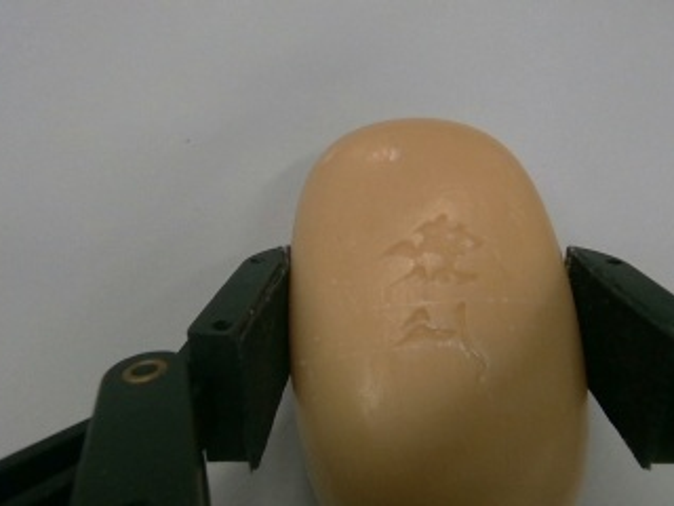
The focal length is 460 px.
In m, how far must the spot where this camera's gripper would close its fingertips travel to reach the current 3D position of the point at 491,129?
0.055

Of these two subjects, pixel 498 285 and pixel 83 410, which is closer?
pixel 498 285

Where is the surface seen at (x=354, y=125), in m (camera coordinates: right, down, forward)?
(0.006, -0.038, 0.135)

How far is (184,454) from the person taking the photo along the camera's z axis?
0.173 feet

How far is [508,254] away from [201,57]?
0.385ft

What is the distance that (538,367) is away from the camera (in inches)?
2.87

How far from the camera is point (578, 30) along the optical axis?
0.145m

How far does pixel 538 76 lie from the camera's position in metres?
0.139

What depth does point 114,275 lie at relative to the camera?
0.400 feet

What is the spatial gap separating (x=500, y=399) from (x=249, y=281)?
4.7 centimetres

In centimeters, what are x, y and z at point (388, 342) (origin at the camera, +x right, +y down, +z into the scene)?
(0.8, 1.4, 7.4)

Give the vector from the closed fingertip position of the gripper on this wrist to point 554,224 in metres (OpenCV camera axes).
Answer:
(0.039, -0.015, 0.008)

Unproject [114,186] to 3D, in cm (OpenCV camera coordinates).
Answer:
(-6.1, -1.8, 13.2)

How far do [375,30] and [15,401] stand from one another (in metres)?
0.142

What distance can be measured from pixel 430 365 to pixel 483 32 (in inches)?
4.84

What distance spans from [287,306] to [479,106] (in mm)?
90

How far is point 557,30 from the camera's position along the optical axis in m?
0.146

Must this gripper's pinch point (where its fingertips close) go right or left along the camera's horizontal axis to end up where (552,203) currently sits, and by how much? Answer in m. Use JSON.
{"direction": "right", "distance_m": 0.040}

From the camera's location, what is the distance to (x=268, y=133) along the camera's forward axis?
13.6cm

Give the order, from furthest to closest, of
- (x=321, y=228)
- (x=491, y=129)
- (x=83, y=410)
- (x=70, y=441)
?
(x=491, y=129)
(x=83, y=410)
(x=321, y=228)
(x=70, y=441)

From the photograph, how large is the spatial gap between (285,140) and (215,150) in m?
0.020

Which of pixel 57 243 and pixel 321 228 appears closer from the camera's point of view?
pixel 321 228

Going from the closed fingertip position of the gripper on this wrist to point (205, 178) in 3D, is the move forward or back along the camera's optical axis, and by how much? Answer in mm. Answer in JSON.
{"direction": "forward", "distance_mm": 19}

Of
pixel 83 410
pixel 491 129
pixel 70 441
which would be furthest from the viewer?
pixel 491 129

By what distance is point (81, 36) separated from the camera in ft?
0.503

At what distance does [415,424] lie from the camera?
2.70 inches

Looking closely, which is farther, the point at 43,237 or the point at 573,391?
the point at 43,237
